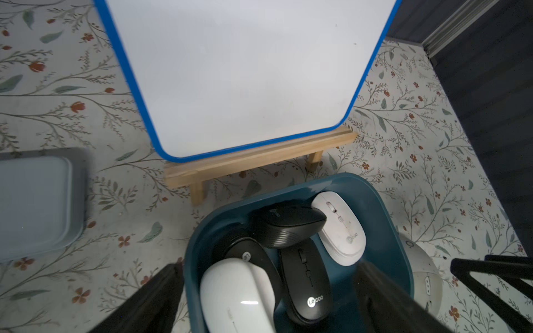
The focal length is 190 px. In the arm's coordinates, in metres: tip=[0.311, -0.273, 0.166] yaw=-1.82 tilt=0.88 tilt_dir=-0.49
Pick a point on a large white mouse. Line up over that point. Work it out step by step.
Large white mouse: pixel (239, 291)
Spot straight below the gripper: (238, 259)
Gap right in the picture ≈ 0.001 m
Gap up in the picture ≈ -0.025 m
Picture right, in the arm's axes = (cos(yaw), sin(yaw)) = (cos(-1.82), sin(-1.82)) = (-0.247, -0.969)
Picture up, in the arm's axes = (-sin(yaw), cos(yaw)) = (0.969, -0.247)
Move = gap right × picture right + gap up × picture up = 0.001 × (-0.247, -0.969) + (-0.025) × (0.969, -0.247) = (-0.024, 0.005) m
Target = tip + move = (0.311, -0.273) + (-0.024, 0.005) = (0.287, -0.268) m
Distance to move = √((-0.024)² + 0.005²) = 0.025 m
Already lined up (within 0.02 m)? 0.025 ≥ 0.02, so no
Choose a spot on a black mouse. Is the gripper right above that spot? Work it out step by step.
Black mouse: pixel (306, 285)
Spot straight below the gripper: (238, 259)
Gap right in the picture ≈ 0.085 m
Gap up in the picture ≈ -0.029 m
Picture right, in the arm's axes = (cos(yaw), sin(yaw)) = (cos(-1.82), sin(-1.82)) = (-0.247, -0.969)
Picture up, in the arm's axes = (-sin(yaw), cos(yaw)) = (0.969, -0.247)
Move = gap right × picture right + gap up × picture up = 0.085 × (-0.247, -0.969) + (-0.029) × (0.969, -0.247) = (-0.049, -0.075) m
Target = tip + move = (0.311, -0.273) + (-0.049, -0.075) = (0.262, -0.348) m
Distance to move = √((-0.049)² + (-0.075)²) = 0.090 m
Lined up (within 0.02 m)? 0.090 ≥ 0.02, so no
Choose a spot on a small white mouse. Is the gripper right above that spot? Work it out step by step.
Small white mouse: pixel (340, 230)
Spot straight below the gripper: (238, 259)
Gap right in the picture ≈ 0.141 m
Gap up in the picture ≈ 0.030 m
Picture right, in the arm's axes = (cos(yaw), sin(yaw)) = (cos(-1.82), sin(-1.82)) = (-0.247, -0.969)
Picture up, in the arm's axes = (-sin(yaw), cos(yaw)) = (0.969, -0.247)
Move = gap right × picture right + gap up × picture up = 0.141 × (-0.247, -0.969) + 0.030 × (0.969, -0.247) = (-0.006, -0.144) m
Target = tip + move = (0.311, -0.273) + (-0.006, -0.144) = (0.305, -0.417) m
Distance to move = √((-0.006)² + (-0.144)²) = 0.144 m
Lined up (within 0.02 m)? 0.144 ≥ 0.02, so no
